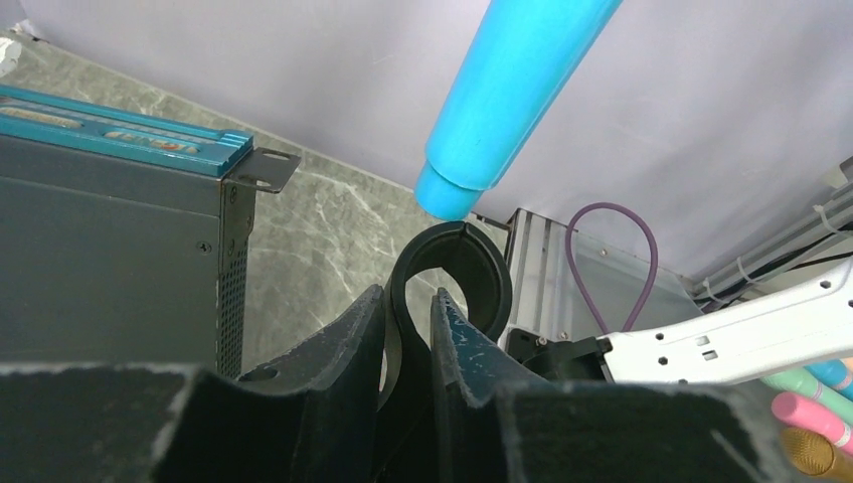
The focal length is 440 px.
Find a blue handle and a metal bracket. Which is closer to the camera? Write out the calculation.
Blue handle: pixel (537, 34), depth ~ 11.6 cm
Metal bracket: pixel (262, 171), depth ~ 16.7 cm
Comparison: 11.6 < 16.7
Answer: blue handle
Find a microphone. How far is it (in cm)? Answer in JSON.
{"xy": [816, 457], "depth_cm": 47.9}
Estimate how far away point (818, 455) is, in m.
0.48
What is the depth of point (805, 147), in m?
0.46
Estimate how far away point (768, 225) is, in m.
0.54
